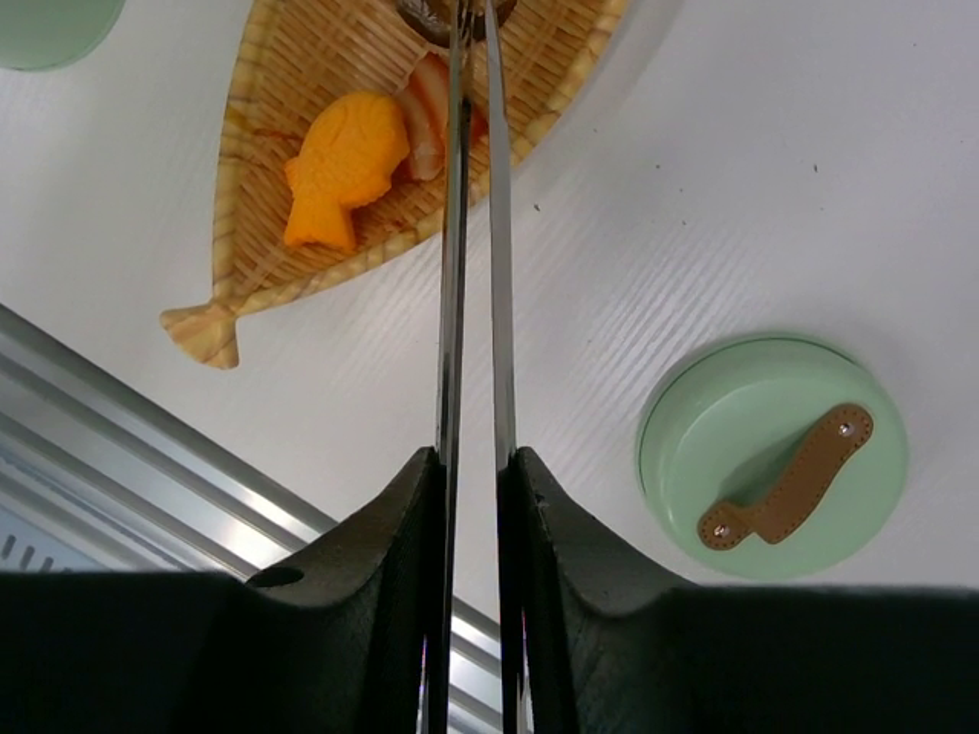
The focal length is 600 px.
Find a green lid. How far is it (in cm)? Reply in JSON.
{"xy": [725, 427], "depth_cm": 24.0}
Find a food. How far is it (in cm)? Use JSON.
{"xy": [352, 152], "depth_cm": 21.1}
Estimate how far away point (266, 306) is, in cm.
21.7
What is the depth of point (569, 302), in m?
0.253
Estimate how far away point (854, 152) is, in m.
0.225
